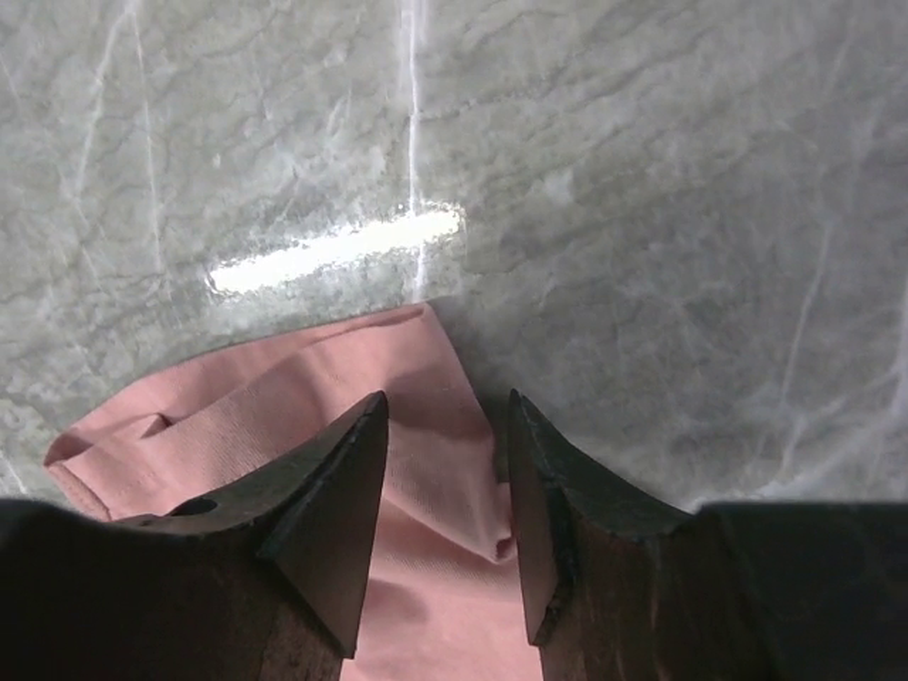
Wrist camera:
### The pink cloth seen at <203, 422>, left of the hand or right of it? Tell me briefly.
Horizontally, the pink cloth seen at <203, 422> is offset from the gripper to the left.

